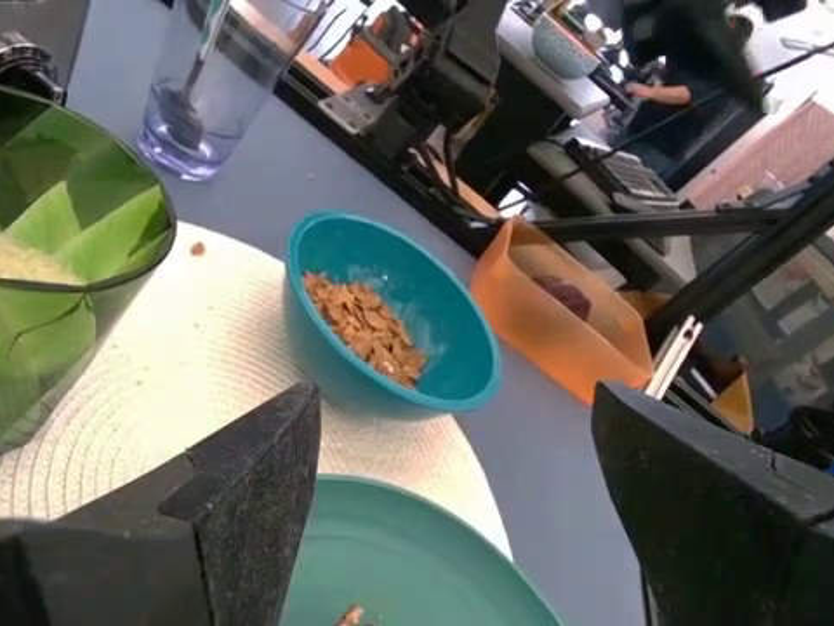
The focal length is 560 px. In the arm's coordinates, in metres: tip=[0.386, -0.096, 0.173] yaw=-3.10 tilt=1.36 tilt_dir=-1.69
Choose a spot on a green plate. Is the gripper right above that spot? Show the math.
Green plate: at (395, 559)
Where the gripper would land: below the picture
Offset right in the picture ≈ 0.097 m
Offset up in the picture ≈ 0.082 m
Picture right, in the arm's axes = (cos(yaw), sin(yaw)) = (cos(-3.10), sin(-3.10)) = (-0.999, -0.042)
Picture up, in the arm's axes = (-sin(yaw), cos(yaw)) = (0.042, -0.999)
Move = offset right · picture right + offset up · picture up = 0.097 · (-0.999, -0.042) + 0.082 · (0.042, -0.999) = (-0.093, -0.086) m
Goal = tip + move = (0.386, -0.096) + (-0.093, -0.086) = (0.293, -0.182) m
Length of the move = √((-0.093)² + (-0.086)²) = 0.127 m
Lined up (within 0.02 m)? 0.127 ≥ 0.02, so no
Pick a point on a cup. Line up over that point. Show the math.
Cup: at (233, 44)
Where the gripper would land: below the picture
Offset right in the picture ≈ -0.105 m
Offset up in the picture ≈ 0.306 m
Picture right, in the arm's axes = (cos(yaw), sin(yaw)) = (cos(-3.10), sin(-3.10)) = (-0.999, -0.042)
Picture up, in the arm's axes = (-sin(yaw), cos(yaw)) = (0.042, -0.999)
Move = offset right · picture right + offset up · picture up = -0.105 · (-0.999, -0.042) + 0.306 · (0.042, -0.999) = (0.118, -0.301) m
Goal = tip + move = (0.386, -0.096) + (0.118, -0.301) = (0.504, -0.397) m
Length of the move = √(0.118² + (-0.301)²) = 0.323 m
Lined up before the move (within 0.02 m)? 0.323 ≥ 0.02, so no
